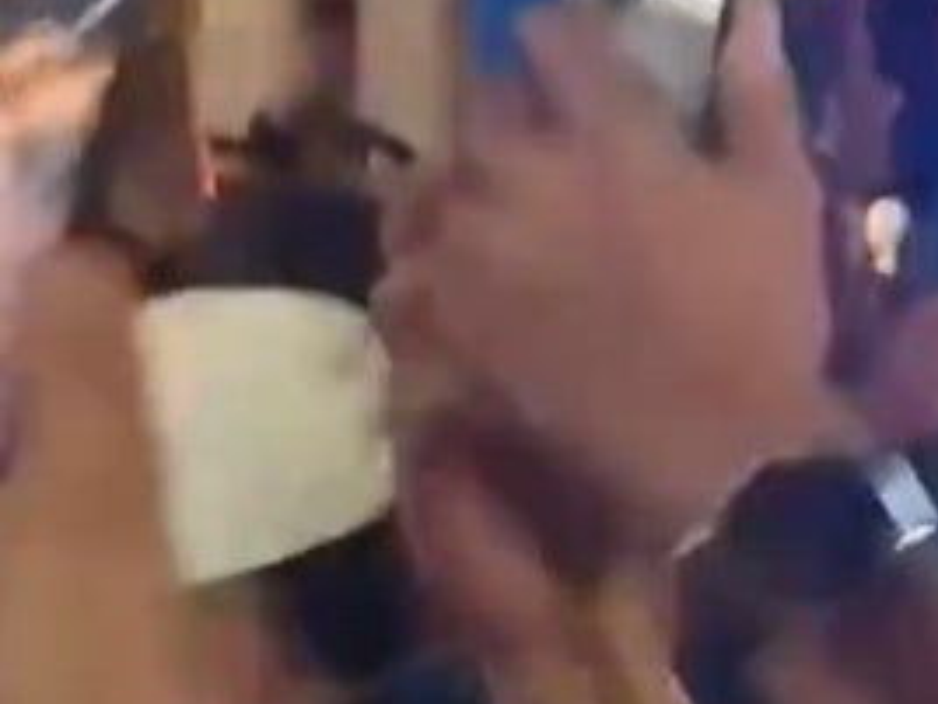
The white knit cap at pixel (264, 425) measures 0.19 metres across.
